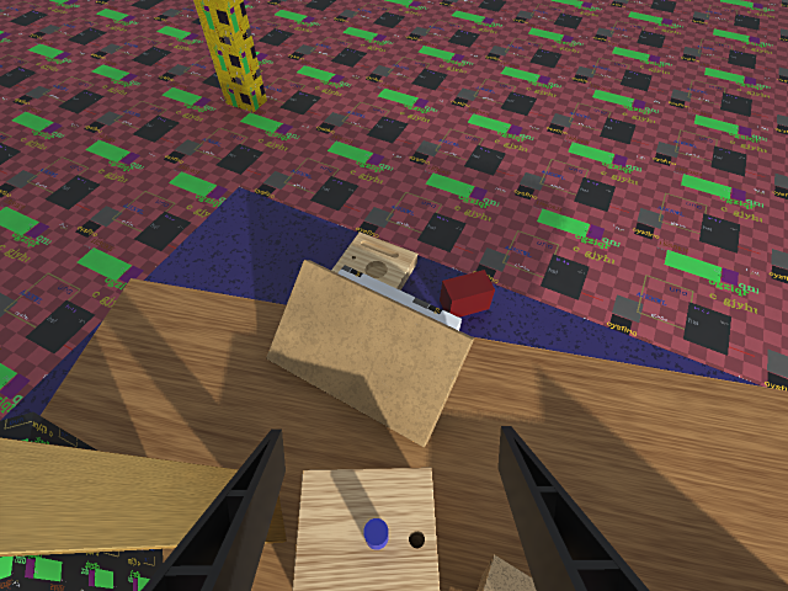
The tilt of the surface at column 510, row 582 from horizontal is 33 deg.
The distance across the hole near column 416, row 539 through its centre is 10 millimeters.
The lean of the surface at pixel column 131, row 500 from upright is 28 deg.
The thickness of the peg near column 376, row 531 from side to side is 14 millimeters.
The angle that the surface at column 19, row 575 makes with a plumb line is 1 deg.
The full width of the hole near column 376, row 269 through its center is 23 millimeters.
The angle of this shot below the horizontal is 55 deg.
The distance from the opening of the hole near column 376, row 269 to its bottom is 9 millimeters.
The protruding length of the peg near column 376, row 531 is 18 millimeters.
